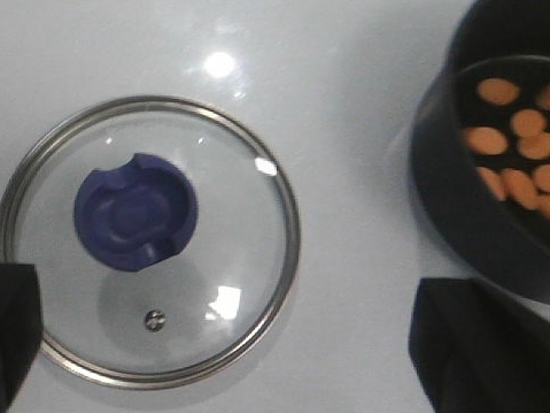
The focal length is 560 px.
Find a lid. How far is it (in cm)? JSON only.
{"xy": [152, 212], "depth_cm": 27.3}
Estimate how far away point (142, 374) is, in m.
0.300
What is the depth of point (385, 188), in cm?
32.9
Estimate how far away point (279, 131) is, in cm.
34.1
